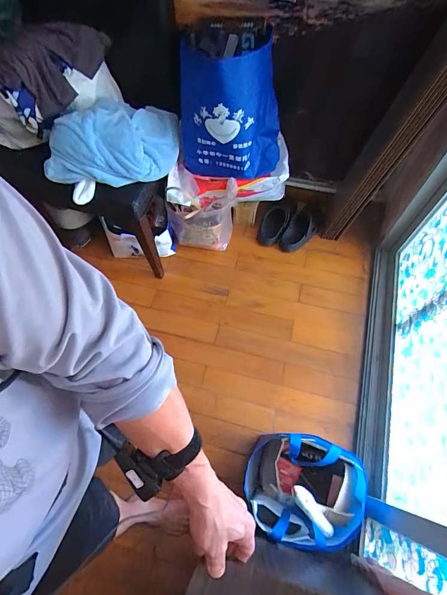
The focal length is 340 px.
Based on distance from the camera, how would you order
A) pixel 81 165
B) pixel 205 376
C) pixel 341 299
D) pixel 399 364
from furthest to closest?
1. pixel 341 299
2. pixel 205 376
3. pixel 399 364
4. pixel 81 165

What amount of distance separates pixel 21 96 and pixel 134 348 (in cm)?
110.2

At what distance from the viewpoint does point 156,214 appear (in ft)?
4.528

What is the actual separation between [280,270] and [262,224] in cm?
24.4

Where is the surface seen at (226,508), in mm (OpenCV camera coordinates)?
(3, 269, 427)

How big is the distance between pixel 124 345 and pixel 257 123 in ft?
3.081

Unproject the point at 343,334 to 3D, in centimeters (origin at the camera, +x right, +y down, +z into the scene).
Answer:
(50.0, 15.3, 139.5)

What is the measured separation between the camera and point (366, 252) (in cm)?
154.0

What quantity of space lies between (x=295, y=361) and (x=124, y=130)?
102.8cm

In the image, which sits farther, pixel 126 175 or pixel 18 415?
pixel 126 175

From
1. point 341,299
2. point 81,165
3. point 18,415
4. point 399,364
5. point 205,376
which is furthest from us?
point 341,299

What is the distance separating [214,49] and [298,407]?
4.052 ft

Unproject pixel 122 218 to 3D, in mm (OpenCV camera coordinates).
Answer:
(-358, -279, 1189)

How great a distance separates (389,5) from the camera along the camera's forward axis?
1006 millimetres

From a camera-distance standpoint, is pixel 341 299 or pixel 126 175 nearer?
pixel 126 175

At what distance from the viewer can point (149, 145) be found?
1.095m

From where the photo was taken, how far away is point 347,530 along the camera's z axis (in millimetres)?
951

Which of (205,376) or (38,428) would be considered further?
(205,376)

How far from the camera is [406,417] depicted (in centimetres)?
108.2

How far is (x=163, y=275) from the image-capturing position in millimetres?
1495

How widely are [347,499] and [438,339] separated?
536 millimetres

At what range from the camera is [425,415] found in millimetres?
993

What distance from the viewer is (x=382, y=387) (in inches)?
50.64
